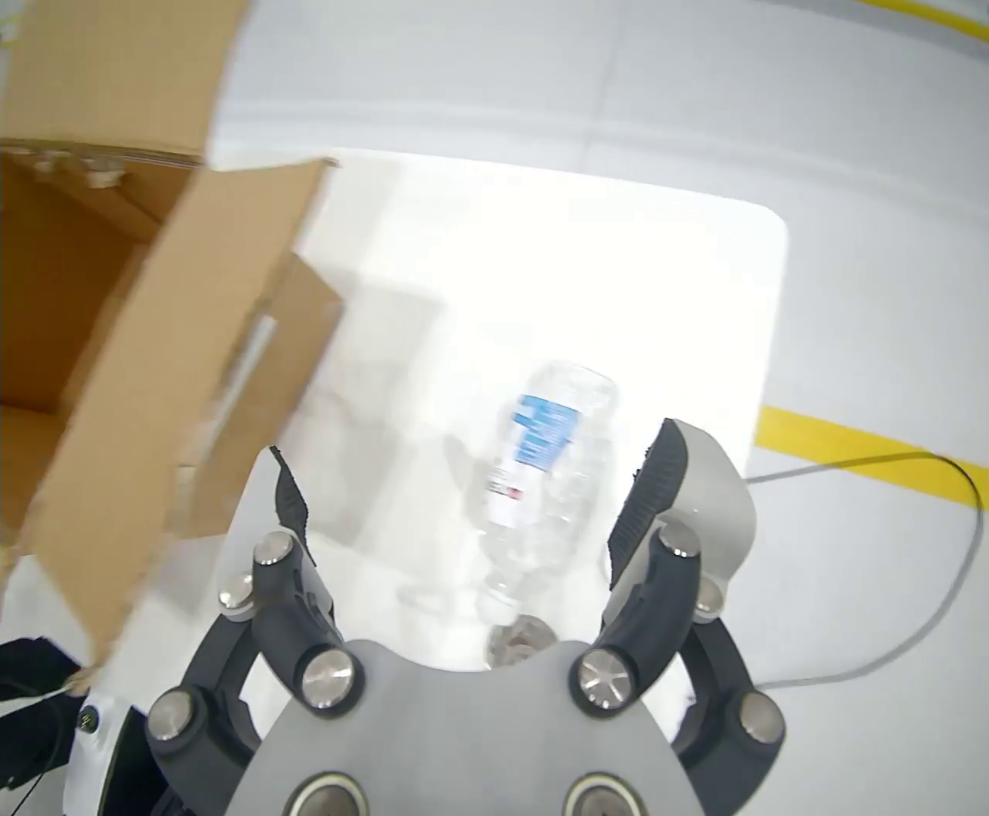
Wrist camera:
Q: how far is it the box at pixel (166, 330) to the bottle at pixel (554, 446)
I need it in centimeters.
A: About 21.1 centimeters
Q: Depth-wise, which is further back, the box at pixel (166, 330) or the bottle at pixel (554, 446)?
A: The bottle
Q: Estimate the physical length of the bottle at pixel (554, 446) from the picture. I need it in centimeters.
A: About 17.8 centimeters
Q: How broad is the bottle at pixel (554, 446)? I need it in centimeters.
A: About 7.4 centimeters
